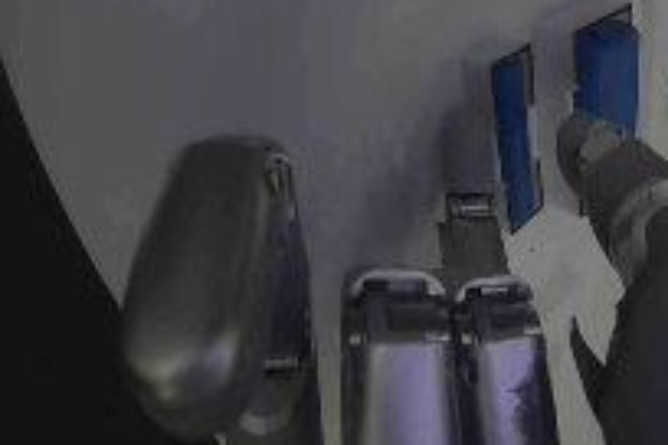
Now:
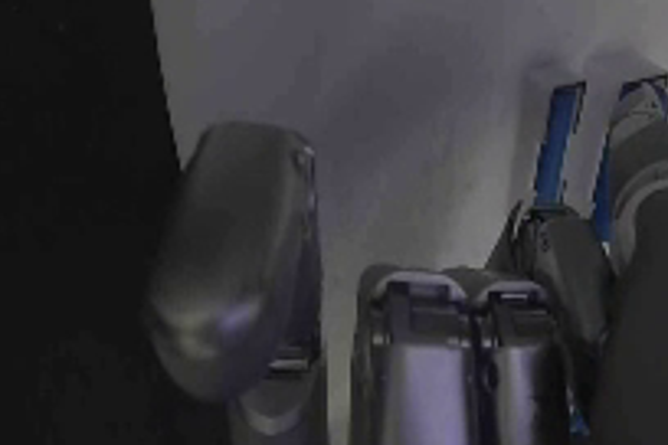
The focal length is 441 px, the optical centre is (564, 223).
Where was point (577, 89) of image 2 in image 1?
[522, 56]
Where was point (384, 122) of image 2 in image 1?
[318, 163]
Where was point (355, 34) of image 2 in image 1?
[259, 88]
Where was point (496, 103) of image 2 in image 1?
[439, 99]
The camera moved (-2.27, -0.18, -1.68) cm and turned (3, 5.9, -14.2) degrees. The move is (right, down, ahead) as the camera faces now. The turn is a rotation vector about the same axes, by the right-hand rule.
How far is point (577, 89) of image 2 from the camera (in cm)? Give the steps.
Same point in image 1: (522, 56)
Lens distortion: too large to triangulate
Estimated depth ≈ 16.5 cm
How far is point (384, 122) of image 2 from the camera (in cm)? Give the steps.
Same point in image 1: (318, 163)
Lens distortion: too large to triangulate
Estimated depth ≈ 12.3 cm
